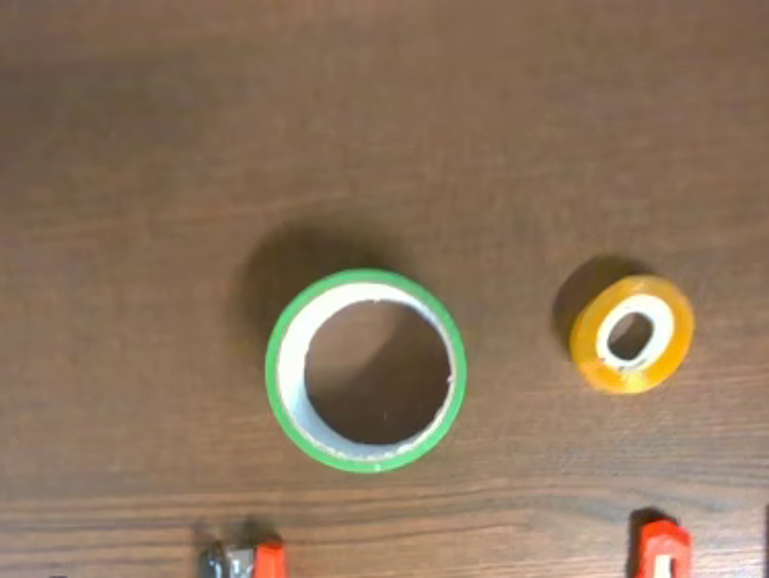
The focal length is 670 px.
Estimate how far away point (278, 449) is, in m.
0.348
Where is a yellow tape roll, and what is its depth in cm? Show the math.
Location: (640, 297)
Opposite edges: (582, 372), (686, 298)
Apparent size = √((686 − 582)² + (372 − 298)²) = 128 px
Physical size ≈ 6.0 cm
Depth = focal length × physical size / apparent size = 670 × 6.0 / 128 = 31.4 cm
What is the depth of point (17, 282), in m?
0.359
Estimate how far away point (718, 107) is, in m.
0.337
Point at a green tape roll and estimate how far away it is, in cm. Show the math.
Location: (356, 286)
Opposite edges: (365, 270), (365, 472)
Apparent size = 472 − 270 = 202 px
Physical size ≈ 8.9 cm
Depth = focal length × physical size / apparent size = 670 × 8.9 / 202 = 29.5 cm
